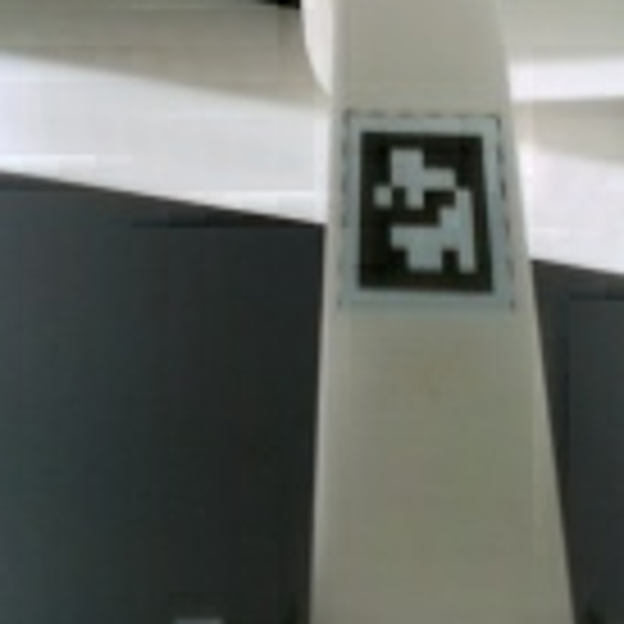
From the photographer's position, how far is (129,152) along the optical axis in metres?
0.20

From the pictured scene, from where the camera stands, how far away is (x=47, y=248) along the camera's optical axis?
0.828 ft

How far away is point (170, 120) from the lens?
0.624 feet

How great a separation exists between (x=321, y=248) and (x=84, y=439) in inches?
4.16

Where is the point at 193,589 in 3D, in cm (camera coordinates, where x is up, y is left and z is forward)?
(-6.6, 4.9, 31.1)

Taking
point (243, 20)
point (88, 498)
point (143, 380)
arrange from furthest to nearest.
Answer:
1. point (88, 498)
2. point (143, 380)
3. point (243, 20)

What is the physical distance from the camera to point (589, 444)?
0.26 m

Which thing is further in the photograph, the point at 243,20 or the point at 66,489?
the point at 66,489

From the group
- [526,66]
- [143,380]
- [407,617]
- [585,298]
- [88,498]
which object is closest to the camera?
[407,617]

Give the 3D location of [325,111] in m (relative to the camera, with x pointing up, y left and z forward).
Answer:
(0.029, -0.004, 0.187)

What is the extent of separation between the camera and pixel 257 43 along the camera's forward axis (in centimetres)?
19.6

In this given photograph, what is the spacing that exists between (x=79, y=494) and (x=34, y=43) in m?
0.13

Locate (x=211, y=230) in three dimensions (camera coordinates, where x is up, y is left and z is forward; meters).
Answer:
(0.015, 0.033, 0.242)

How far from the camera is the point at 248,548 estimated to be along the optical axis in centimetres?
29.9

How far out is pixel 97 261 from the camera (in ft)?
0.83

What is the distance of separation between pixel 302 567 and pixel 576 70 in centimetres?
17.1

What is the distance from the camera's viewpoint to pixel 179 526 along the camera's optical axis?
0.30 m

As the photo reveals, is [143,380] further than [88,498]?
No

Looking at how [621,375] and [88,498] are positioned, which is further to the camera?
[88,498]

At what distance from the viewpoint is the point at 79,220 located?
0.25 metres

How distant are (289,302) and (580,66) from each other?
4.39 inches

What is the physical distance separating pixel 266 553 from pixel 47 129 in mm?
141

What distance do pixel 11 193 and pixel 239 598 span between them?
129mm
